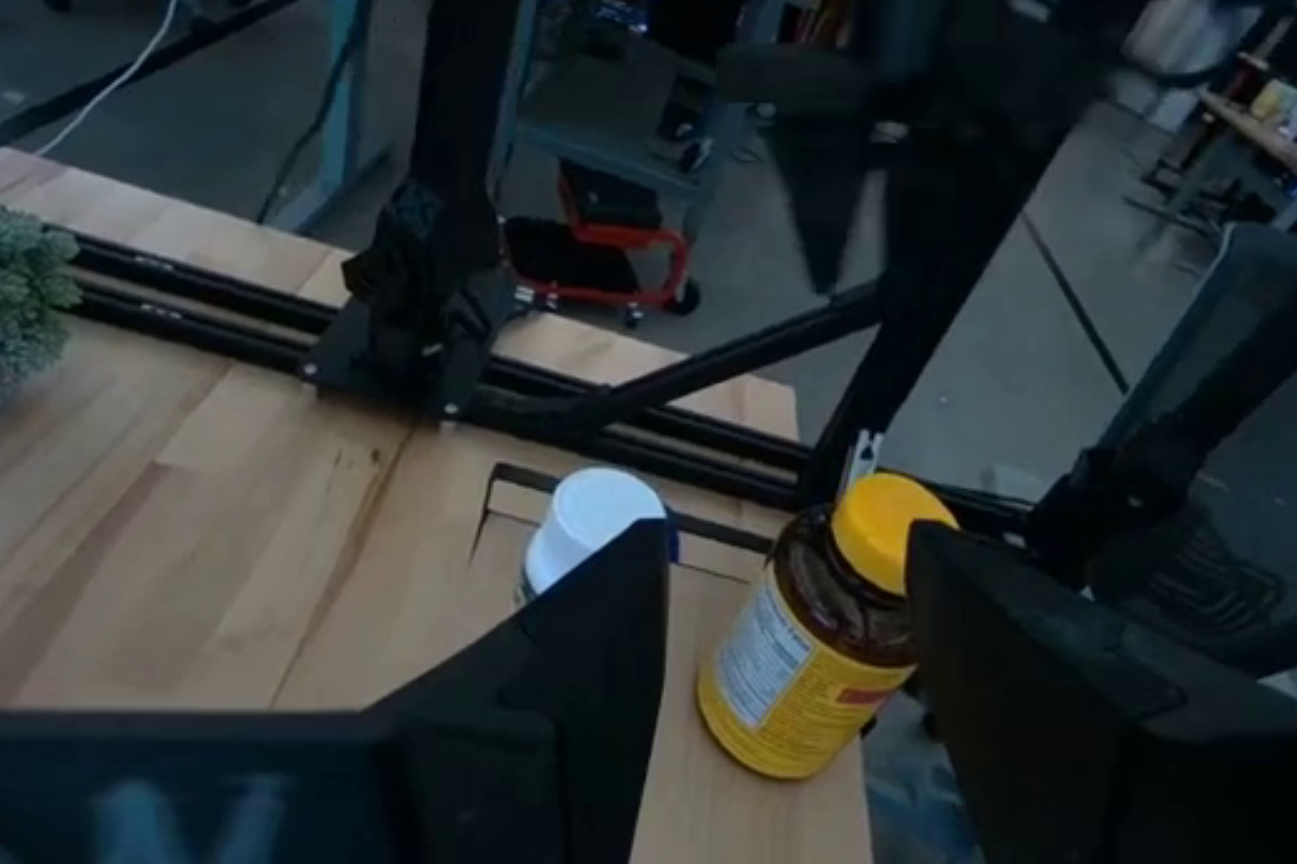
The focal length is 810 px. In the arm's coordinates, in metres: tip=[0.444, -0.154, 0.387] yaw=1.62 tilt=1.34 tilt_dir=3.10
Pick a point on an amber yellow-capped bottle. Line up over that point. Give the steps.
Amber yellow-capped bottle: at (822, 627)
Going straight down, the gripper lands: below the image
Offset right in the image ≈ 0.079 m
Offset up in the image ≈ 0.122 m
Image right, in the arm's axes = (cos(yaw), sin(yaw)) = (cos(1.62), sin(1.62)) = (-0.049, 0.999)
Image up, in the arm's axes = (-sin(yaw), cos(yaw)) = (-0.999, -0.049)
Move = offset right · image right + offset up · image up = 0.079 · (-0.049, 0.999) + 0.122 · (-0.999, -0.049) = (-0.126, 0.073) m
Goal = tip + move = (0.444, -0.154) + (-0.126, 0.073) = (0.318, -0.081) m
Length of the move = √((-0.126)² + 0.073²) = 0.146 m
Lined up before the move (within 0.02 m)? 0.146 ≥ 0.02, so no
